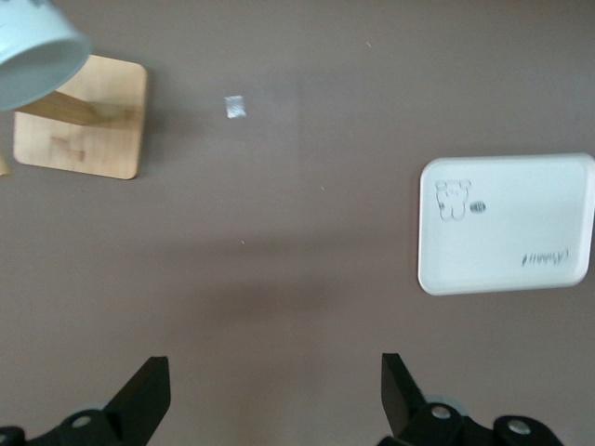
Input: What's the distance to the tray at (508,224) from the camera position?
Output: 59.4 cm.
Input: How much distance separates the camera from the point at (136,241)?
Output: 53.5 cm.
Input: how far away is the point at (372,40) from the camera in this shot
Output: 52.4 cm.
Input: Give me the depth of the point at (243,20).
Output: 50.2 cm.
